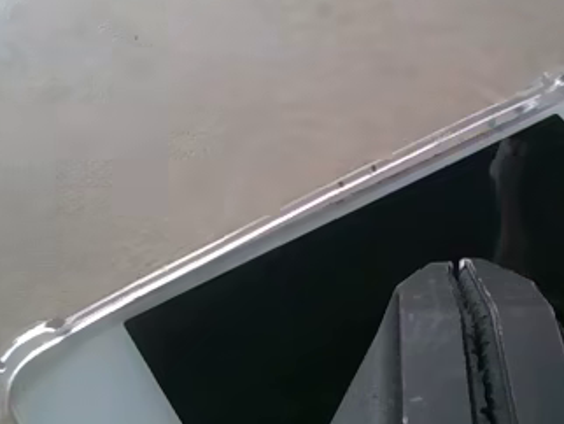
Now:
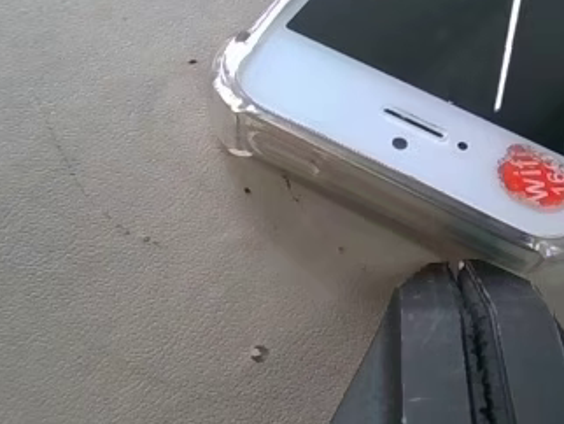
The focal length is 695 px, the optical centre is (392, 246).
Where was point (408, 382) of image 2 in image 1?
on the gripper
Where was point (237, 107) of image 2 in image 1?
moved
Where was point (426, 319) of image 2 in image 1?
on the gripper
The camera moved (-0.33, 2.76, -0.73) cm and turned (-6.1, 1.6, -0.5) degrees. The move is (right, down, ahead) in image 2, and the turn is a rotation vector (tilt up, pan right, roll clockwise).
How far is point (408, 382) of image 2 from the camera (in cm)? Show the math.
Same point in image 1: it moves with the camera, so can't triangulate
Depth ≈ 6.7 cm
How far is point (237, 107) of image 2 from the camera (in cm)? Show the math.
Same point in image 1: it moved, so can't triangulate
Depth ≈ 9.5 cm
